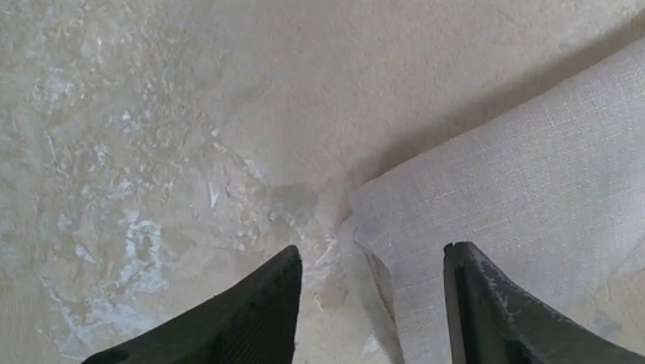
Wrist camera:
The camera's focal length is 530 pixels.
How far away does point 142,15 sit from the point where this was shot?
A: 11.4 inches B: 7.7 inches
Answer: B
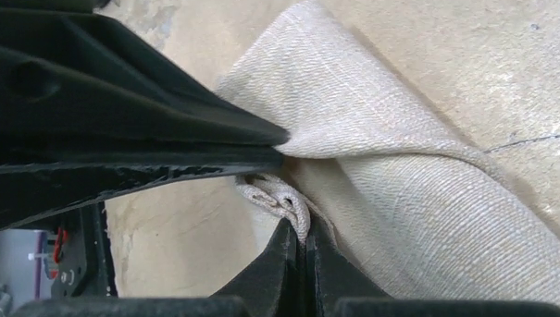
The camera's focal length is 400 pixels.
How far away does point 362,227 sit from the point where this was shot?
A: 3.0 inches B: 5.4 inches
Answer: B
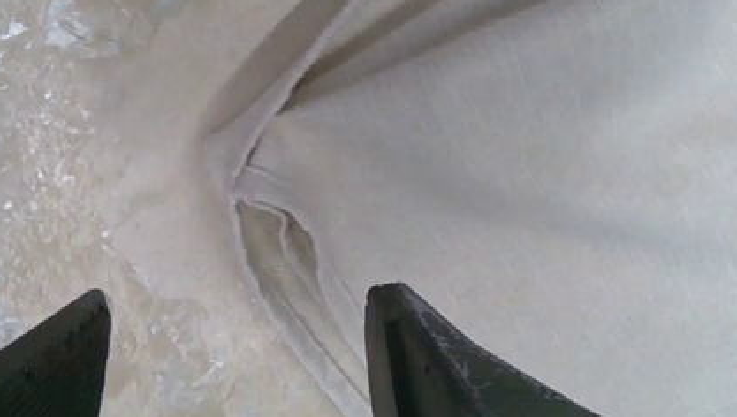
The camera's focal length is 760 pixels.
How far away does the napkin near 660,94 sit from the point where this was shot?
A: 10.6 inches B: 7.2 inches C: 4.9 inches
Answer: A
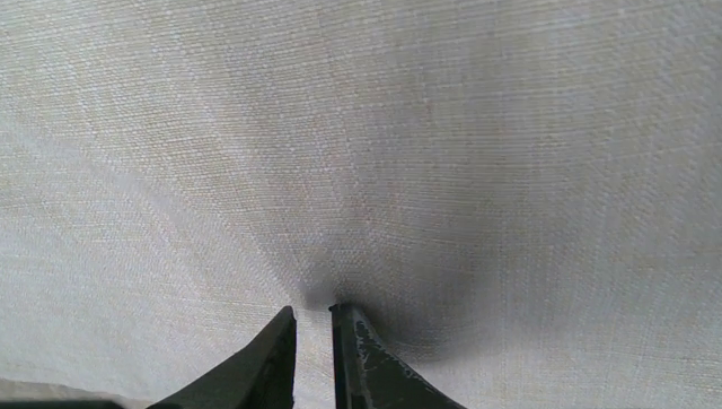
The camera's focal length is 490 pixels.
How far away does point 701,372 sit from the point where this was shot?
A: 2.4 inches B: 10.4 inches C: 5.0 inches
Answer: C
